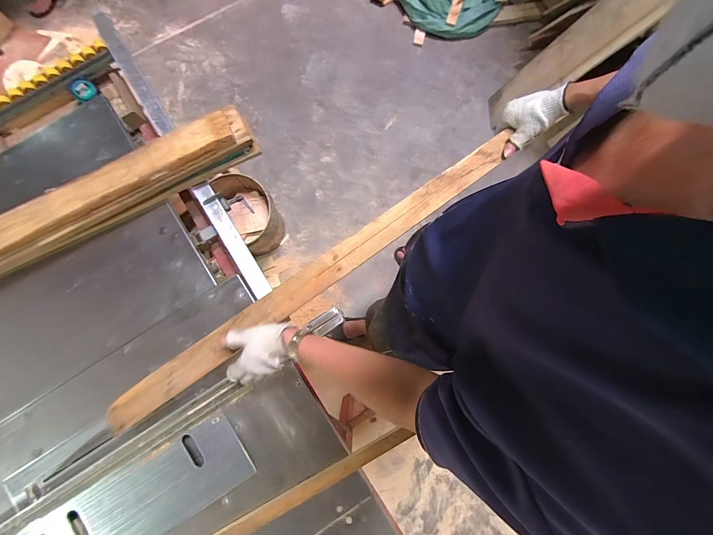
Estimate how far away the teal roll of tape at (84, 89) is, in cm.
81.8
